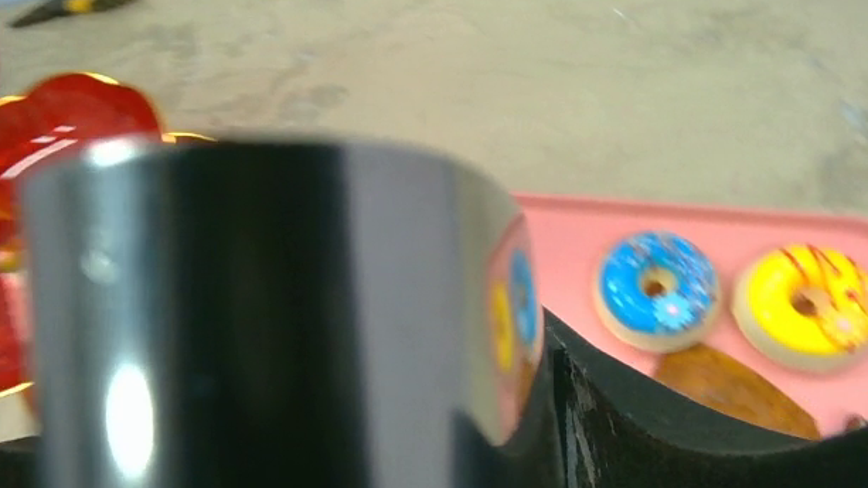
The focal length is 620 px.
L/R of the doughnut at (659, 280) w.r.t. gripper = Right.
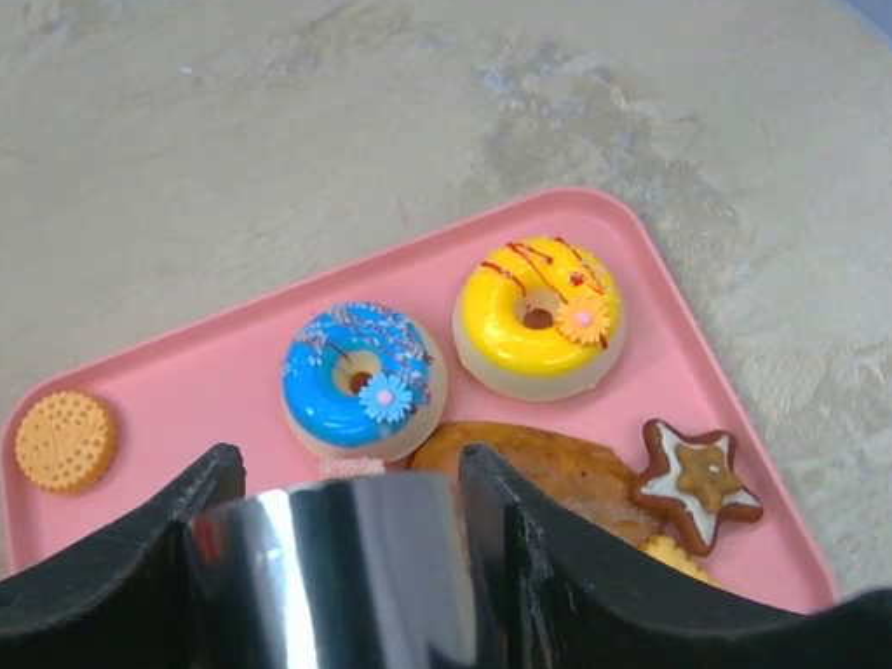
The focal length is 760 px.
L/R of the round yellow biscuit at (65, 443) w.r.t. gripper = Left.
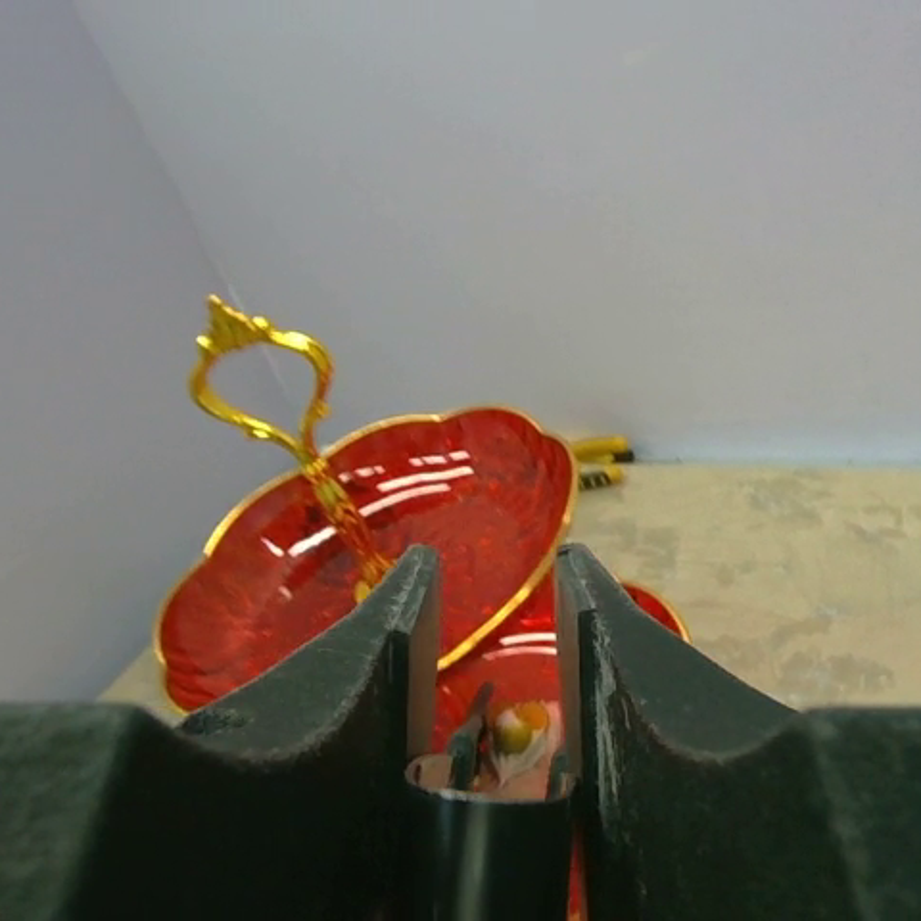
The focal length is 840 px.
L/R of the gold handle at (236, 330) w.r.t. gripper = Left.
